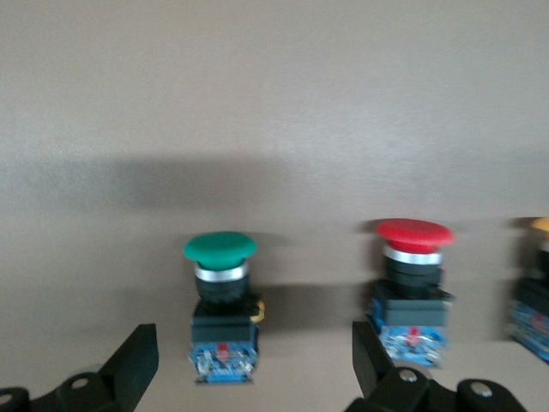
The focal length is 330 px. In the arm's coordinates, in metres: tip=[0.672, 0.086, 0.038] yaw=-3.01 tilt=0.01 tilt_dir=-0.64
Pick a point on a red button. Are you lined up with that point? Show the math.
Red button: pixel (413, 287)
Where the gripper would land: (256, 313)
Offset right in the image ≈ 0.084 m
Offset up in the image ≈ 0.015 m
Image right, in the arm's axes = (cos(yaw), sin(yaw)) = (cos(-3.01), sin(-3.01)) = (-0.991, -0.131)
Image up, in the arm's axes = (-sin(yaw), cos(yaw)) = (0.131, -0.991)
Move = offset right · image right + offset up · image up = 0.084 · (-0.991, -0.131) + 0.015 · (0.131, -0.991) = (-0.081, -0.026) m
Goal = tip + move = (0.672, 0.086) + (-0.081, -0.026) = (0.591, 0.060) m
Distance to move = √((-0.081)² + (-0.026)²) = 0.085 m
Lined up (within 0.02 m)? 0.085 ≥ 0.02, so no
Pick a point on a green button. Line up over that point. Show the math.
Green button: pixel (221, 296)
Where the gripper would land: (256, 313)
Offset right in the image ≈ -0.019 m
Offset up in the image ≈ 0.012 m
Image right, in the arm's axes = (cos(yaw), sin(yaw)) = (cos(-3.01), sin(-3.01)) = (-0.991, -0.131)
Image up, in the arm's axes = (-sin(yaw), cos(yaw)) = (0.131, -0.991)
Move = offset right · image right + offset up · image up = -0.019 · (-0.991, -0.131) + 0.012 · (0.131, -0.991) = (0.020, -0.009) m
Goal = tip + move = (0.672, 0.086) + (0.020, -0.009) = (0.692, 0.077) m
Distance to move = √(0.020² + (-0.009)²) = 0.022 m
Lined up before the move (within 0.02 m)? 0.022 ≥ 0.02, so no
